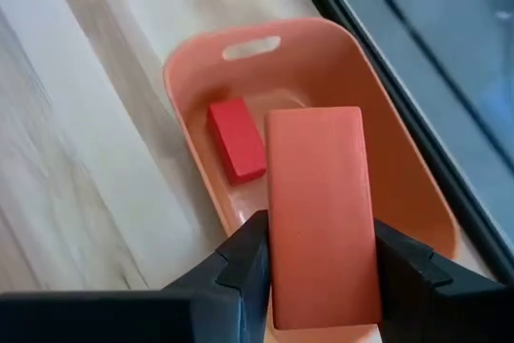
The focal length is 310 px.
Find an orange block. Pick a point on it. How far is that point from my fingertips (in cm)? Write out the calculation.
Where the fingertips would meet: at (315, 225), depth ≈ 10.9 cm
Orange block: at (321, 211), depth ≈ 8.4 cm
Ahead = object depth - fingertip depth = 8.4 - 10.9 = -2.5 cm
Right of the fingertips ≈ -0.1 cm
Down from the fingertips ≈ -0.8 cm
Total distance = √(ahead² + right² + down²) = √((-2.5)² + (-0.1)² + (-0.8)²) = 2.6 cm
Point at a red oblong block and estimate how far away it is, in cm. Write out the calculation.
Position in the image: (234, 131)
Edge pixels: (223, 102), (251, 178)
Size in pixels = √((251 - 223)² + (178 - 102)²) = 81 px
True size ≈ 6.5 cm
Distance = focal length · true size / size in pixels = 310 · 6.5 / 81 = 24.9 cm
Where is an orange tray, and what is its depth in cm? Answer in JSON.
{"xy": [314, 72], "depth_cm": 27.0}
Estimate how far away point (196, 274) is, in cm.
6.4
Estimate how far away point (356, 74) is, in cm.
25.9
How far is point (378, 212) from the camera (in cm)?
27.4
